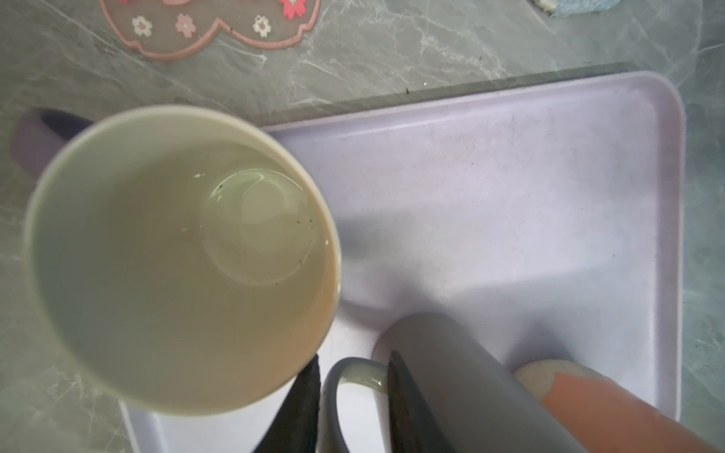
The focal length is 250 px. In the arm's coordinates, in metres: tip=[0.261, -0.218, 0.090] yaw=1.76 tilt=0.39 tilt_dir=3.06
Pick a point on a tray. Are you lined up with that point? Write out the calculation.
Tray: pixel (504, 200)
Where the gripper would land: (338, 292)
Gap right in the picture ≈ 0.113 m
Gap up in the picture ≈ 0.058 m
Picture right, in the arm's axes = (cos(yaw), sin(yaw)) = (cos(1.76), sin(1.76)) = (-0.188, 0.982)
Picture up, in the arm's axes = (-sin(yaw), cos(yaw)) = (-0.982, -0.188)
Move = gap right × picture right + gap up × picture up = 0.113 × (-0.188, 0.982) + 0.058 × (-0.982, -0.188) = (-0.078, 0.100) m
New position = tip + move = (0.261, -0.218) + (-0.078, 0.100) = (0.183, -0.118) m
Distance to move = √((-0.078)² + 0.100²) = 0.127 m
Lined up (within 0.02 m)? 0.127 ≥ 0.02, so no
